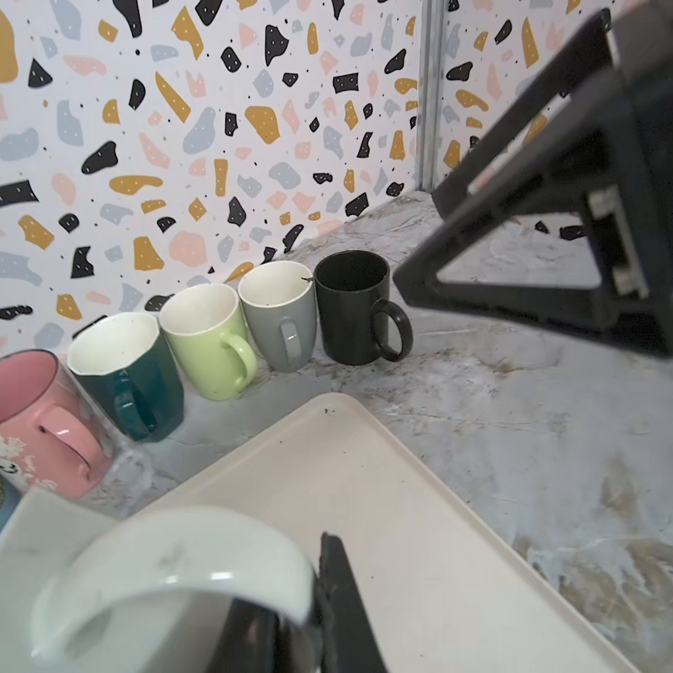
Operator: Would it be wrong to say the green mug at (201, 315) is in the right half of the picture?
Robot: yes
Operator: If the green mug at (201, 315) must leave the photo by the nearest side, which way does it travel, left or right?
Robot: left
